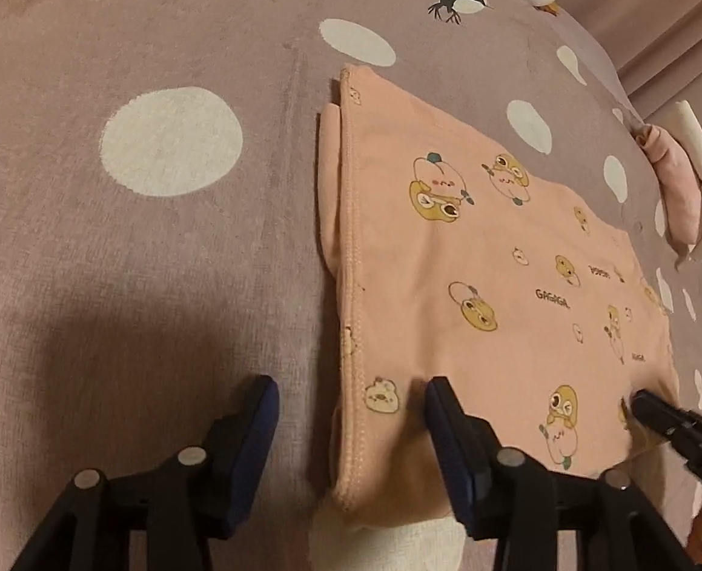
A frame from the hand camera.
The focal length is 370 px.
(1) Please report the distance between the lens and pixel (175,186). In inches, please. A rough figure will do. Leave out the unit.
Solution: 5
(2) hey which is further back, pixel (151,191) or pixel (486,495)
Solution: pixel (151,191)
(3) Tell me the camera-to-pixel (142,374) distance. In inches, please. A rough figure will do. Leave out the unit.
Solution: 4
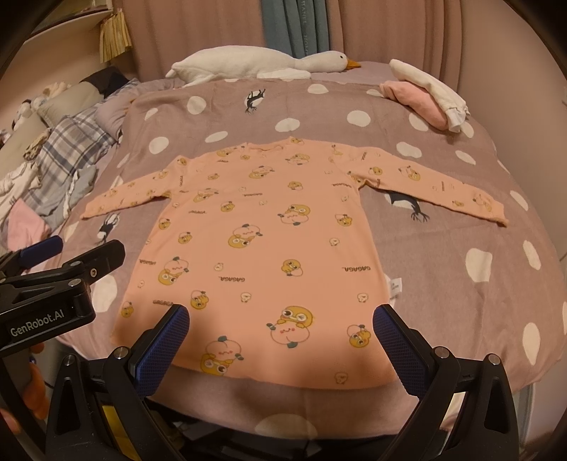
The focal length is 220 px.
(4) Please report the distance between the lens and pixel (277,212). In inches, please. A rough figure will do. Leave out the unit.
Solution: 13
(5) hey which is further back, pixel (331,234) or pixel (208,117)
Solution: pixel (208,117)
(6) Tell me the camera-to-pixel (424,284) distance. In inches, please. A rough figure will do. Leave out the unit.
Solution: 9
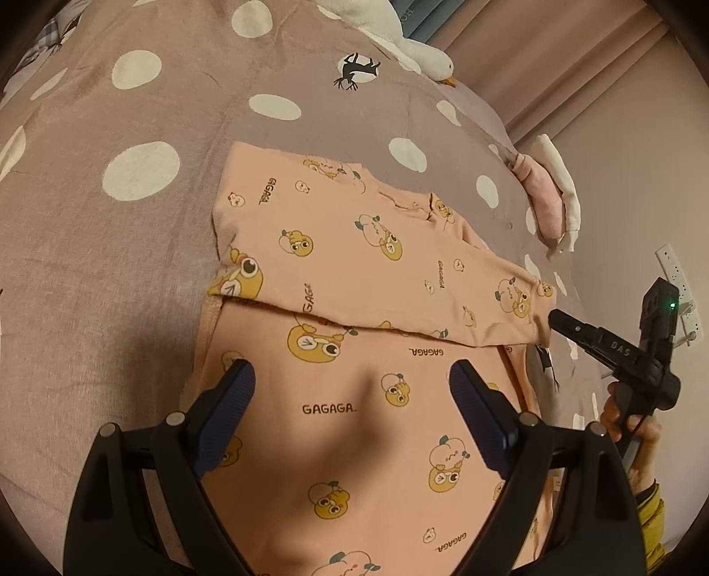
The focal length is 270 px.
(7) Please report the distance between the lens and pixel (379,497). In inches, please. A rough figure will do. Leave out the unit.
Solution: 5
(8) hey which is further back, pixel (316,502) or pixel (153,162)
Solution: pixel (153,162)
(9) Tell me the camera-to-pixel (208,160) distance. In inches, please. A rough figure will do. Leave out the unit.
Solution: 7
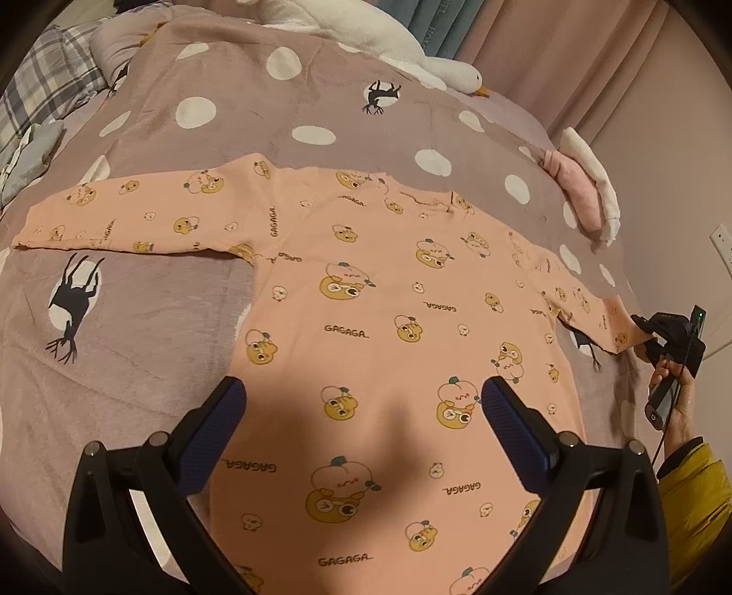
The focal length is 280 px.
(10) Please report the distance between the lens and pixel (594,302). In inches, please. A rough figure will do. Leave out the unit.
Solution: 15
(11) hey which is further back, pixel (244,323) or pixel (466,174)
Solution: pixel (466,174)
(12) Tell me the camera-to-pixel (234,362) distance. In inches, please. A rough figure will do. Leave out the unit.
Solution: 7
